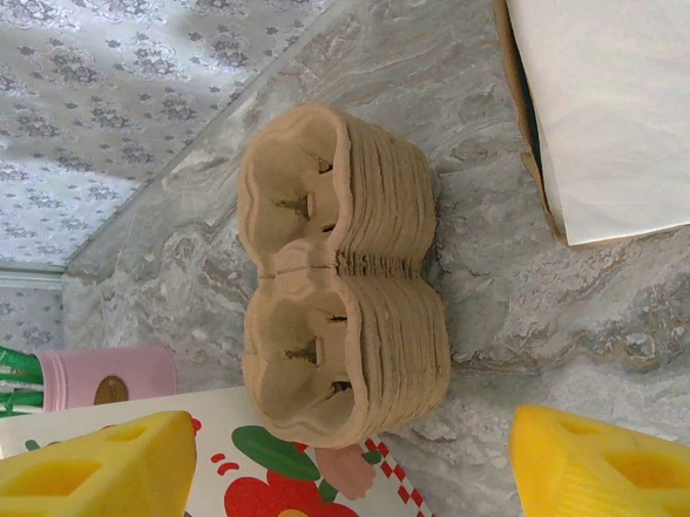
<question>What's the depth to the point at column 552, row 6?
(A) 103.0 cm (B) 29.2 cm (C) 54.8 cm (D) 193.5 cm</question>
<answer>B</answer>
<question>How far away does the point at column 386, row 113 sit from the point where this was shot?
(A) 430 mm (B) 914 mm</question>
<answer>A</answer>
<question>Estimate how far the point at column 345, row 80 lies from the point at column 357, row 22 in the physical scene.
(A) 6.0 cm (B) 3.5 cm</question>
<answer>A</answer>
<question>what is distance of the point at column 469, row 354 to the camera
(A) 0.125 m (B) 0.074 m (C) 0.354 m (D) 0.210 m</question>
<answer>C</answer>
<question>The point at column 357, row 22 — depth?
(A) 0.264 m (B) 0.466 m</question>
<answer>B</answer>
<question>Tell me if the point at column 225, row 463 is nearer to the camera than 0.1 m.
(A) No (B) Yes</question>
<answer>A</answer>
